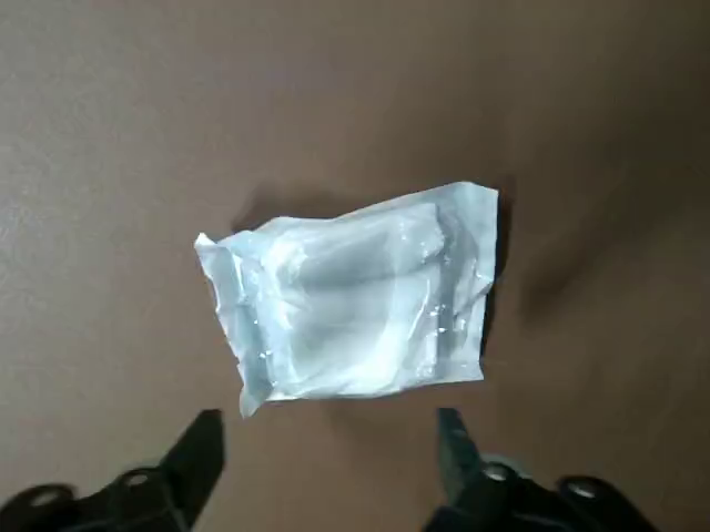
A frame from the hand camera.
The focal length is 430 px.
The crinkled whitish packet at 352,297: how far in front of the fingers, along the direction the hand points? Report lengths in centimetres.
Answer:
1.6 centimetres
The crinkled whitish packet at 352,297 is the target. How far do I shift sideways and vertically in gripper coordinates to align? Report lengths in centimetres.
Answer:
right: 0.7 centimetres, up: 4.2 centimetres
